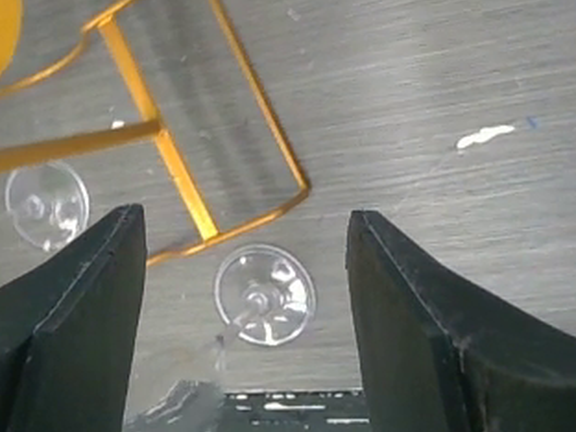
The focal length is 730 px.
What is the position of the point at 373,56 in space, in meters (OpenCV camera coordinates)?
(0.050, -0.094, 0.421)

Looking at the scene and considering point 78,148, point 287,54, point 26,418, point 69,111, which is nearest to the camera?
point 26,418

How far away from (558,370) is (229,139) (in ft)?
1.311

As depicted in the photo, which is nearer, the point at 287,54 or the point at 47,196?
the point at 287,54

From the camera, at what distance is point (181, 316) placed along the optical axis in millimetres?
503

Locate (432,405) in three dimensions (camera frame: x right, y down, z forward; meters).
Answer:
(0.016, 0.021, 0.084)

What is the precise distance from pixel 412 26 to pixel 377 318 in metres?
0.324

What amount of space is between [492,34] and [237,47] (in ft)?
0.493

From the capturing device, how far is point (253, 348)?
49.3 centimetres

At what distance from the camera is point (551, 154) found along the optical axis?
1.337ft

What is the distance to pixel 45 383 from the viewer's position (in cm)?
8.3

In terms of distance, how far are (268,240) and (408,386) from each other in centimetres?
37.5

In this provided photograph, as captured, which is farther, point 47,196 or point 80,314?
point 47,196

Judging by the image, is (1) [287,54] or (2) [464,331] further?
(1) [287,54]

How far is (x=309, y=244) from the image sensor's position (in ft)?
1.519

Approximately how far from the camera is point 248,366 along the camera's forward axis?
497 millimetres

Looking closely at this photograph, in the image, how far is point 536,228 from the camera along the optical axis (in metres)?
0.420

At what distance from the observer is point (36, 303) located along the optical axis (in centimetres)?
9.4

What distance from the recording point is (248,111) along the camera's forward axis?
0.452 metres

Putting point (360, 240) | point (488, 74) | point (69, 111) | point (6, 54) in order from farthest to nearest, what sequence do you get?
point (69, 111) > point (488, 74) > point (6, 54) > point (360, 240)

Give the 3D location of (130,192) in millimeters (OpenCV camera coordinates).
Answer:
(-108, -16, 491)

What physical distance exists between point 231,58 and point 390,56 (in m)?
0.099

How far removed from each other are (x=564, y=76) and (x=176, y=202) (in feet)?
0.819
